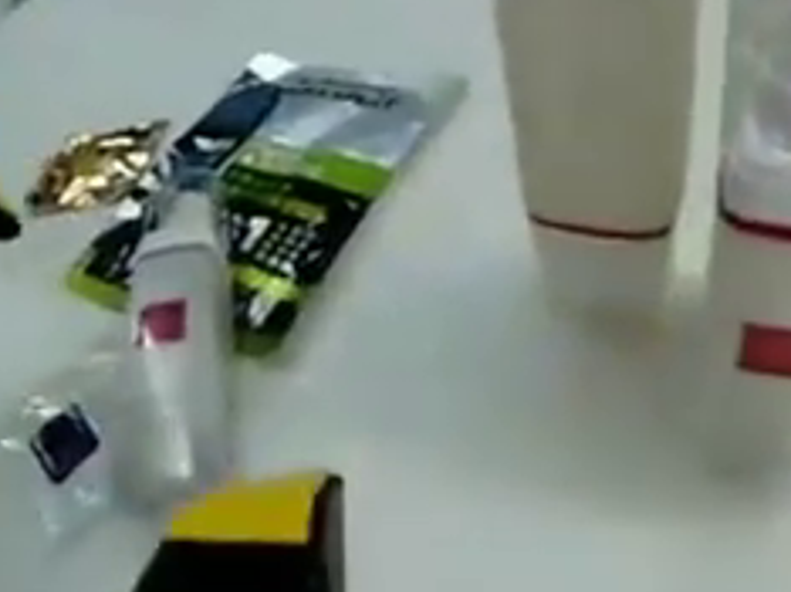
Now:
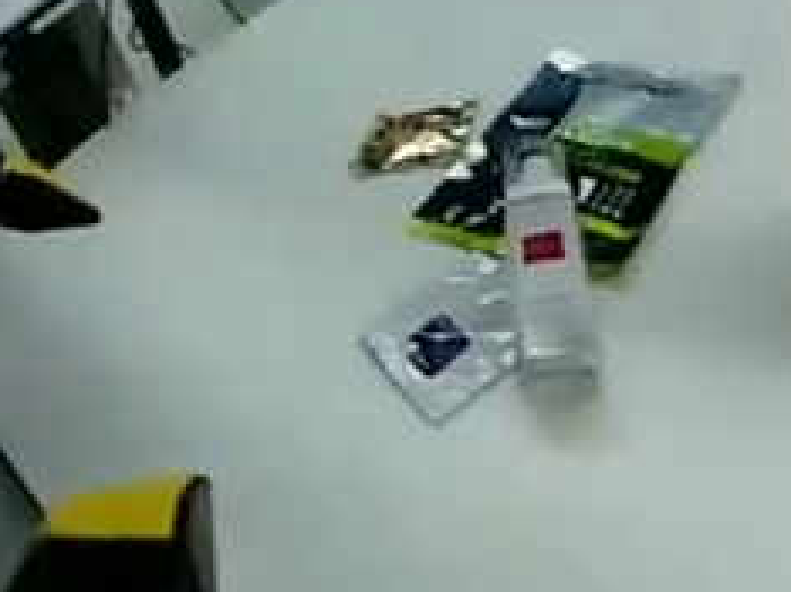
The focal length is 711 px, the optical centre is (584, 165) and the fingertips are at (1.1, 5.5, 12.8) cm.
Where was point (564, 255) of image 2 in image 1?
[187, 335]
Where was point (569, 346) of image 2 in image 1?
[193, 463]
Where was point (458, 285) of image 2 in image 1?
[98, 366]
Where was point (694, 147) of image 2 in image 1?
[397, 172]
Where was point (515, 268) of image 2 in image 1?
[134, 352]
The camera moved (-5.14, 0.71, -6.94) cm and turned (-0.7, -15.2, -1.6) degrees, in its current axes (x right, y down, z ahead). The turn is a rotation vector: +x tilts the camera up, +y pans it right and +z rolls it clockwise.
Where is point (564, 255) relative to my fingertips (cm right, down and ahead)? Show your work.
In image 1: (187, 335)
Lens distortion: too large to triangulate
Depth ≈ 25.0 cm
Right of the camera = (x − centre x) × depth ÷ focal length = (564 − 584) × 25.0 ÷ 711 = -0.7 cm
Down from the camera = (y − centre y) × depth ÷ focal length = (255 − 165) × 25.0 ÷ 711 = 3.2 cm
From the fingertips = (right, down, depth) − fingertips = (-0.7, 3.2, 25.0) − (1.1, 5.5, 12.8) = (-1.8, -2.3, 12.2) cm
Between the fingers? no
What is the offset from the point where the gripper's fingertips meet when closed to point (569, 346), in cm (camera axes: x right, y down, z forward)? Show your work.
In image 1: (193, 463)
Lens distortion: too large to triangulate
Depth ≈ 22.0 cm
Right of the camera ≈ -0.5 cm
Down from the camera ≈ 5.8 cm
From the fingertips = (right, down, depth) − fingertips = (-0.5, 5.8, 22.0) − (1.1, 5.5, 12.8) = (-1.6, 0.3, 9.2) cm
Between the fingers? no
